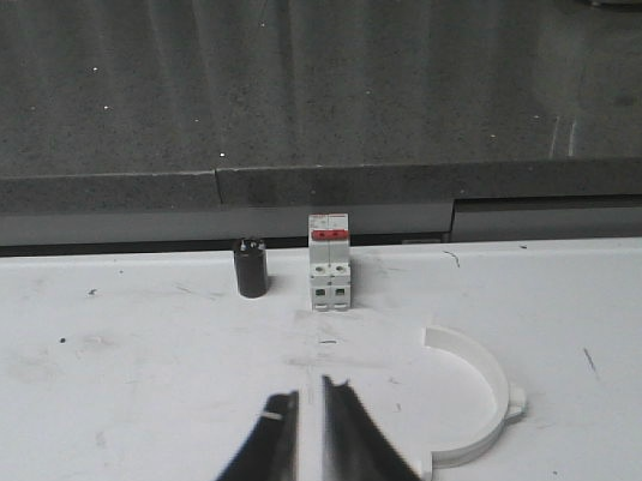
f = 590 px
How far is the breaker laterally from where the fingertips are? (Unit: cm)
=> right 1.6 centimetres
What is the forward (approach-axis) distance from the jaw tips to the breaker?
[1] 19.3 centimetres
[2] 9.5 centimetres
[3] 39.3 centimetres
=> [3] 39.3 centimetres
